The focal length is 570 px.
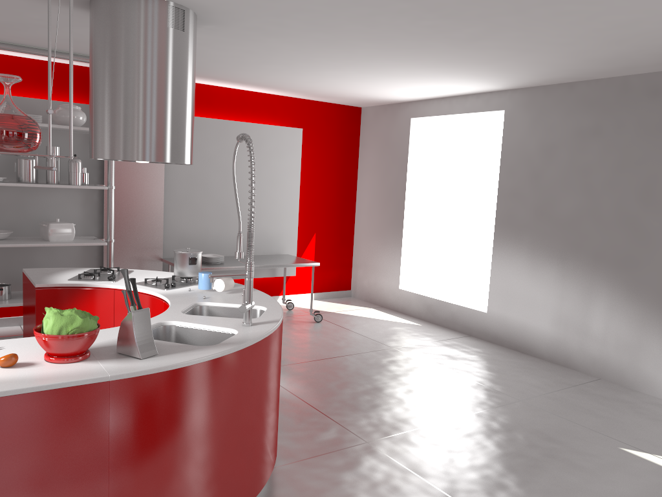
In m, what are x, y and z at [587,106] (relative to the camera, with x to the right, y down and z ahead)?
(2.27, -1.26, 5.07)

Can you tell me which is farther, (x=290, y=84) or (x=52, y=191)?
(x=290, y=84)

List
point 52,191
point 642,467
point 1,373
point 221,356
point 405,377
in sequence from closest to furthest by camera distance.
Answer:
point 1,373
point 221,356
point 642,467
point 405,377
point 52,191

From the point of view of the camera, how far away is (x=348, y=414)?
156 inches

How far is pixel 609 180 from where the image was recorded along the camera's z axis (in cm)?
493

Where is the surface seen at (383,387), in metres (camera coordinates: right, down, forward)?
(0.42, 1.10, 4.53)

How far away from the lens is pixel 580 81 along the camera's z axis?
16.8 feet

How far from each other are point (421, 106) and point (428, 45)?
2.70 m

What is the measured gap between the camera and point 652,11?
10.2ft

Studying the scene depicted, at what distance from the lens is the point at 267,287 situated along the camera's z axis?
287 inches

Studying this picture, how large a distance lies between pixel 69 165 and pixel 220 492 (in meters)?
3.68

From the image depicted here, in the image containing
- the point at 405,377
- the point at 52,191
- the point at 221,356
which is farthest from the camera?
the point at 52,191

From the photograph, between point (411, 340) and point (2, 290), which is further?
point (411, 340)

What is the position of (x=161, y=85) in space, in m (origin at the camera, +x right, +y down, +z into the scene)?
(-1.01, -0.98, 3.44)

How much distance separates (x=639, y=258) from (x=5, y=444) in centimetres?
464

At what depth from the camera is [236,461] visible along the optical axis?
251 cm

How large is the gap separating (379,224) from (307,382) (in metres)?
3.36

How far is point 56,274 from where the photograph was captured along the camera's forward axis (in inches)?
151

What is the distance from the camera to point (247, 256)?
2733 mm

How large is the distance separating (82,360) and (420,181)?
18.3ft

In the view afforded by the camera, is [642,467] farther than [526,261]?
No

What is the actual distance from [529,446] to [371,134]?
16.0 feet

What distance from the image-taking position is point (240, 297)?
3407mm
